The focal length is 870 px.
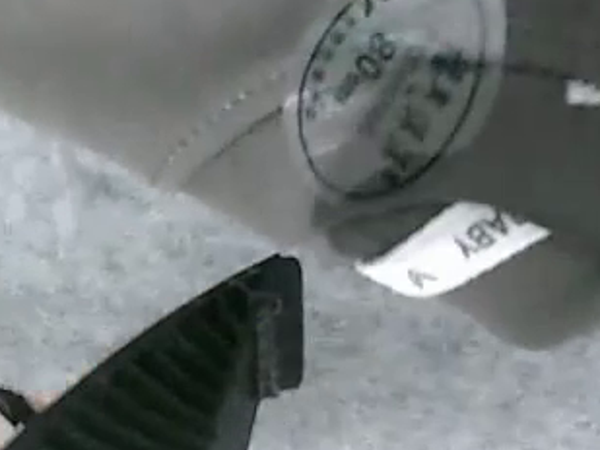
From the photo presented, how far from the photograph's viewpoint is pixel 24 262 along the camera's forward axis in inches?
7.84

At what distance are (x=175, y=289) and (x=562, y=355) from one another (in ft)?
0.271

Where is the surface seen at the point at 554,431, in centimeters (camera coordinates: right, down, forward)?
(5.7, 4.6, 19.9)

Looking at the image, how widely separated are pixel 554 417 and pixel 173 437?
4.77 inches

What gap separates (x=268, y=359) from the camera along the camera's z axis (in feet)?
0.401

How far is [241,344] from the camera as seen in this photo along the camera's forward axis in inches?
4.49

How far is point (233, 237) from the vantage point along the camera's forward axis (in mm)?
178

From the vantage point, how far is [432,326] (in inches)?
7.22

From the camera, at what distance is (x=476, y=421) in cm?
20.3

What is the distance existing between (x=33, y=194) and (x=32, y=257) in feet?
0.064

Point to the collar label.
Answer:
[453, 247]

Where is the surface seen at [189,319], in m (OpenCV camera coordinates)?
(-0.014, 0.012, 0.114)

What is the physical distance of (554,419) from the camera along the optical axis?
0.641ft

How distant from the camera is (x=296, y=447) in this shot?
0.742 ft
